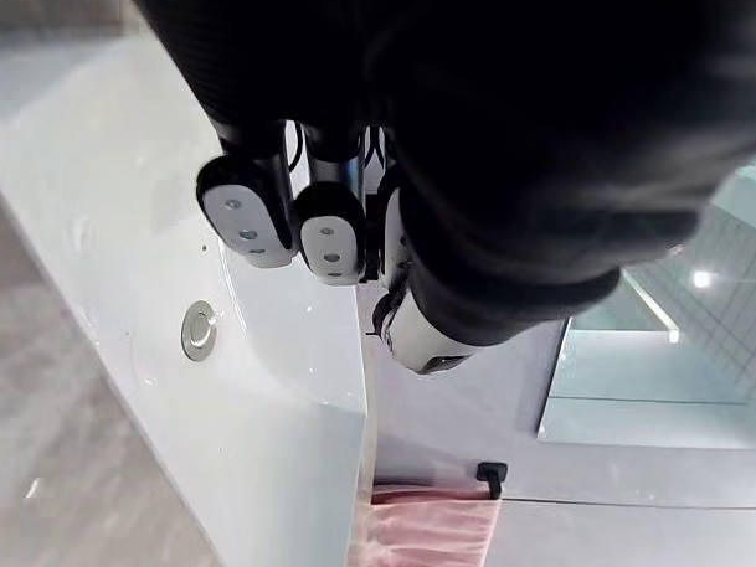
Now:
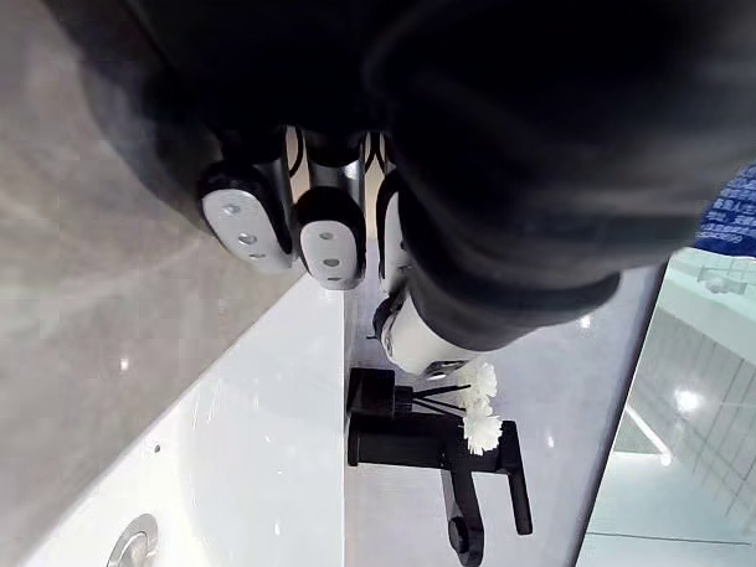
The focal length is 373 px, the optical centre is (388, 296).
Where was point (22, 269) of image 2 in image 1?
out of view
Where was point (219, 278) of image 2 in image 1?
hidden
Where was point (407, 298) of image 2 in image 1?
on the gripper
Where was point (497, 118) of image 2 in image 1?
on the gripper
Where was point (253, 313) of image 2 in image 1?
hidden
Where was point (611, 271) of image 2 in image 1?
on the gripper
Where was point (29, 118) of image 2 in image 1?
out of view
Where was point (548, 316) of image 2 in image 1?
on the gripper
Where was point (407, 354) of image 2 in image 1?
on the gripper
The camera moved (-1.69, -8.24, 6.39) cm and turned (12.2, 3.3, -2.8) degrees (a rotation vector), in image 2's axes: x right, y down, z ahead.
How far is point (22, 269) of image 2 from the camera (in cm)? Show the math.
In image 1: out of view, so can't triangulate
Depth ≈ 6.4 cm
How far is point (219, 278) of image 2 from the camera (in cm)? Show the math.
In image 1: hidden, so can't triangulate
Depth ≈ 13.0 cm
